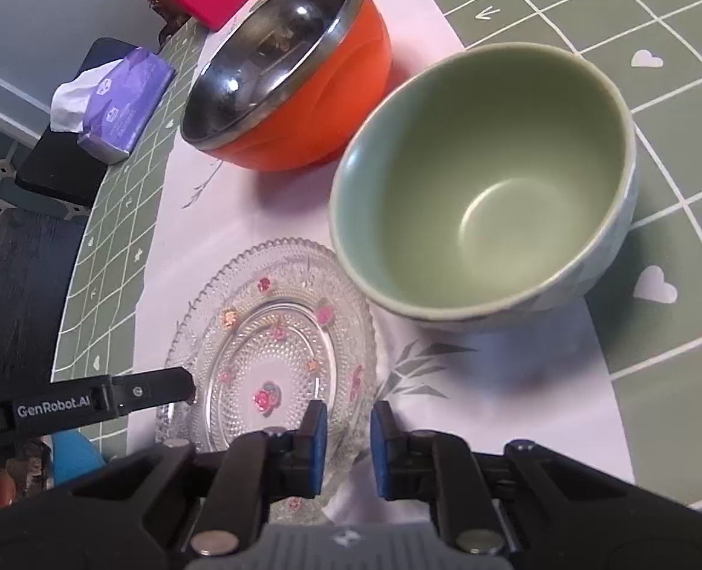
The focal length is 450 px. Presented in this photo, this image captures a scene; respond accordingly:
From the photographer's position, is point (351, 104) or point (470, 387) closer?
point (470, 387)

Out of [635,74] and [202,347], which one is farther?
[202,347]

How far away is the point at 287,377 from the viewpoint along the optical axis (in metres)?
0.19

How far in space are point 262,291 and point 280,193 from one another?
8.5 centimetres

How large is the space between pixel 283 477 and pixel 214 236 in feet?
0.80

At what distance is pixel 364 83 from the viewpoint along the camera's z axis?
0.20m

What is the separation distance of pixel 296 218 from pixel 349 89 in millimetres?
81

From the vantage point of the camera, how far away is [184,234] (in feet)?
1.10

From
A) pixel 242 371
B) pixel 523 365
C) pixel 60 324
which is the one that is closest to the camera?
pixel 523 365

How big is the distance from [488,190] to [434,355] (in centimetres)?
6.7

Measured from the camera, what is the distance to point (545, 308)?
0.11 meters

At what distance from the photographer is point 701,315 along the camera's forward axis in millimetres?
111

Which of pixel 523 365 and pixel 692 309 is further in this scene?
pixel 523 365

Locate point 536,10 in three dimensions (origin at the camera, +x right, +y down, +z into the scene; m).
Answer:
(0.103, -0.154, 0.203)

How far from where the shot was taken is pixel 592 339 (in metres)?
0.13

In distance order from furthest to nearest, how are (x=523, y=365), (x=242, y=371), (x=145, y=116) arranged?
1. (x=145, y=116)
2. (x=242, y=371)
3. (x=523, y=365)

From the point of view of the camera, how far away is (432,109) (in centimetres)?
15.6

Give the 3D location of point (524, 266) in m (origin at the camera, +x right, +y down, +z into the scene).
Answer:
(0.061, -0.007, 0.153)

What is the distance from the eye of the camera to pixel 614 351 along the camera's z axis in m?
0.13

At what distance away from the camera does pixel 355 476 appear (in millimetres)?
157

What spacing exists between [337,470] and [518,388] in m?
0.07

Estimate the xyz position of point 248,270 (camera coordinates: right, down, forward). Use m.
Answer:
(-0.051, -0.007, 0.221)

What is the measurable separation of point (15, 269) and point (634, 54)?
680mm
